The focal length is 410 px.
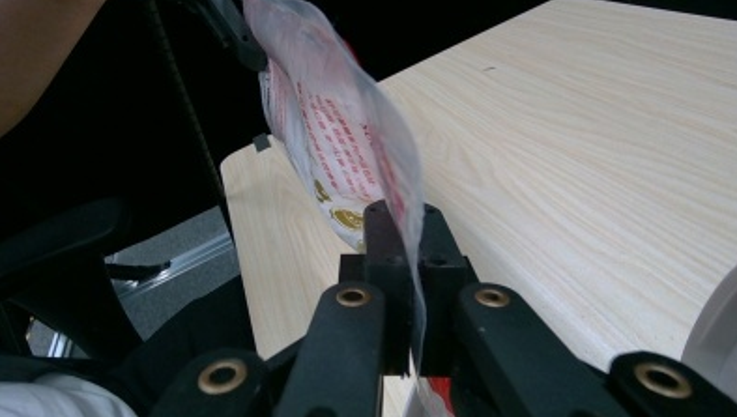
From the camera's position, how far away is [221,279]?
130.1 centimetres

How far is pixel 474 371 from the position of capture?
0.232ft

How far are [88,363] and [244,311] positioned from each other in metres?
0.160

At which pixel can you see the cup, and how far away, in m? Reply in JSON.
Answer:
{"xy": [730, 328], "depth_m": 0.109}

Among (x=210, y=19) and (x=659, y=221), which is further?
(x=659, y=221)

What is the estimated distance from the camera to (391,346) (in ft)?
0.274

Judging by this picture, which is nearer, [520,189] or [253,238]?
[520,189]

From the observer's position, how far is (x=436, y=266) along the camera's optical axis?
7.8 cm

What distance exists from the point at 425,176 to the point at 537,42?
0.288 meters

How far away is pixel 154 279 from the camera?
138.7cm

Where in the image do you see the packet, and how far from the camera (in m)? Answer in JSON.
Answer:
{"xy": [343, 131], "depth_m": 0.130}

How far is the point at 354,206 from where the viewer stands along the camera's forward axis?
0.525 feet

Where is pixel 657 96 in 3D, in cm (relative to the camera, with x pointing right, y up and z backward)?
(28.1, 10.9, -39.5)

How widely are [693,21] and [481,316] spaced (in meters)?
0.589

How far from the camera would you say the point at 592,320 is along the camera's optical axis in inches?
10.19

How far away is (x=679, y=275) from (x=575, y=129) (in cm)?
17.8

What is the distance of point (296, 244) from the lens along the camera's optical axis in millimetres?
396

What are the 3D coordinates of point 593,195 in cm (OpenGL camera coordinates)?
(18.3, 1.1, -33.1)

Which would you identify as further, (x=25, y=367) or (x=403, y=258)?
(x=25, y=367)
